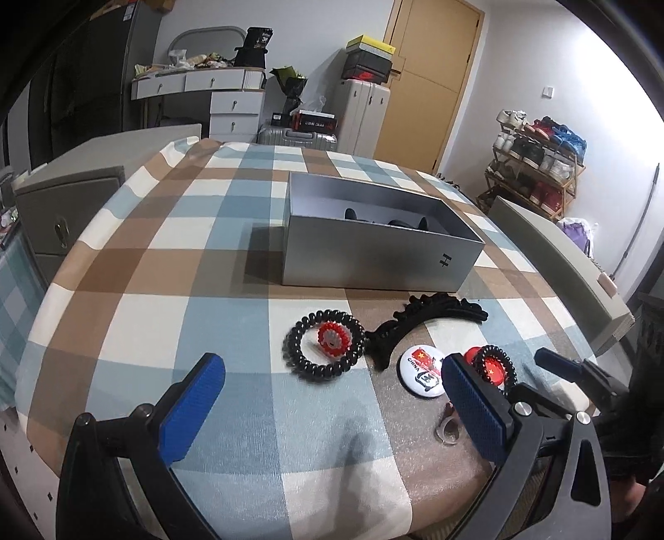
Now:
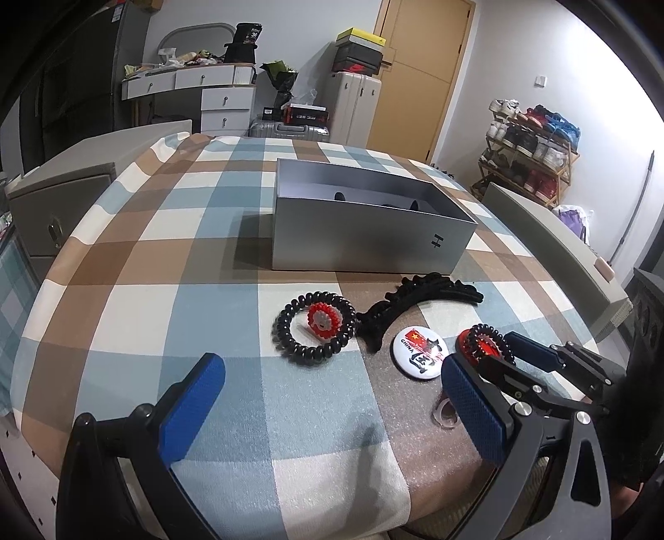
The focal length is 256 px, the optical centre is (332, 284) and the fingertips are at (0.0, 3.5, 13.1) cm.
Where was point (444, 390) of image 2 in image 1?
[447, 405]
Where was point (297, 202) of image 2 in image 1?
[310, 221]
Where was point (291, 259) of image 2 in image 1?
[302, 275]
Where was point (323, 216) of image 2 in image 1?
[334, 234]
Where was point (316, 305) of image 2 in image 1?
[327, 324]
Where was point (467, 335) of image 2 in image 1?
[474, 355]
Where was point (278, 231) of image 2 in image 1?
[291, 247]
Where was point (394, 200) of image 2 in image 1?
[403, 216]
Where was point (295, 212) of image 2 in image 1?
[307, 230]
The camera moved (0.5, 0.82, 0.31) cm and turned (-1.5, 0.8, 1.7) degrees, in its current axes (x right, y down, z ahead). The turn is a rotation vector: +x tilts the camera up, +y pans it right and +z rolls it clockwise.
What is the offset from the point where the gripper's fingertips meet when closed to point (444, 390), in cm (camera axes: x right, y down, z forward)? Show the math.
Match in image 1: (447, 405)
Lens distortion: too large to triangulate
Depth by eye ≈ 10.1 cm
Right of the camera ≈ 5.1 cm
Down from the camera ≈ 4.8 cm
Offset = (right, down, depth) − fingertips = (5.1, 4.8, 10.1) − (0.0, 3.5, 13.1) = (5.1, 1.3, -3.0) cm
Between the fingers? no
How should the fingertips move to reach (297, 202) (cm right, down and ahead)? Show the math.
Match in image 1: (310, 221)
Lens distortion: too large to triangulate
Depth by eye ≈ 16.6 cm
Right of the camera ≈ -2.4 cm
Down from the camera ≈ -5.5 cm
Offset = (right, down, depth) − fingertips = (-2.4, -5.5, 16.6) − (0.0, 3.5, 13.1) = (-2.4, -9.0, 3.5) cm
Between the fingers? no
